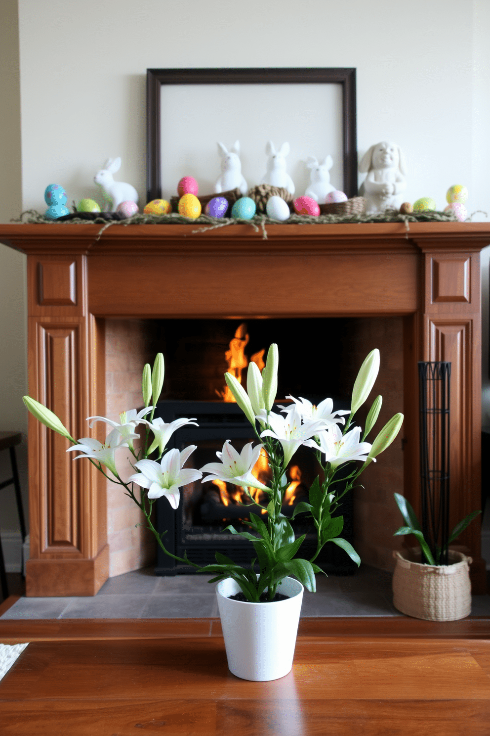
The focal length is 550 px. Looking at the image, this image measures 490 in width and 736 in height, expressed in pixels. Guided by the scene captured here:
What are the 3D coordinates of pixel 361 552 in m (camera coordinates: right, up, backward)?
(0.53, -0.83, -2.50)

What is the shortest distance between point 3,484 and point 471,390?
1982mm

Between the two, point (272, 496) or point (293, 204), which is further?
point (293, 204)

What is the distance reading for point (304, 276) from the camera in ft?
7.09

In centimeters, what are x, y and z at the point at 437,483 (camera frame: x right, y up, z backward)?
(74, -44, -213)

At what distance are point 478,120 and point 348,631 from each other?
223 centimetres

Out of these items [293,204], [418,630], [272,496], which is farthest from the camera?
[293,204]

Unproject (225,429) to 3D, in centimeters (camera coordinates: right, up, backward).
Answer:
(-8, -26, -236)

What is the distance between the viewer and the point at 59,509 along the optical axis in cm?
214

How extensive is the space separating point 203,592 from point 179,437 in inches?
24.8

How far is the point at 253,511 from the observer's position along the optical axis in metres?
2.43

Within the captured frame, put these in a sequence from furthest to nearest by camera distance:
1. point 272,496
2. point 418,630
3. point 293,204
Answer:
point 293,204, point 418,630, point 272,496

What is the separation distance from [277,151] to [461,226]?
0.80 metres

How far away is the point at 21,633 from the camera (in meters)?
1.84

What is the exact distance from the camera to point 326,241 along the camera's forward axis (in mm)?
2086

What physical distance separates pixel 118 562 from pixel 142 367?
0.87 metres

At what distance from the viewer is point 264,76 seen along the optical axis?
91.0 inches

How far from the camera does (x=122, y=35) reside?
2.31 metres

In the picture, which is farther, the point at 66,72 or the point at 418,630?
the point at 66,72

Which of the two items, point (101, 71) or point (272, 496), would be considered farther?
point (101, 71)

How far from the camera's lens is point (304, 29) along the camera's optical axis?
7.61 ft

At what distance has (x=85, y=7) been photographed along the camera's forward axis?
2.29m

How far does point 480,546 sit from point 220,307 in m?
1.42
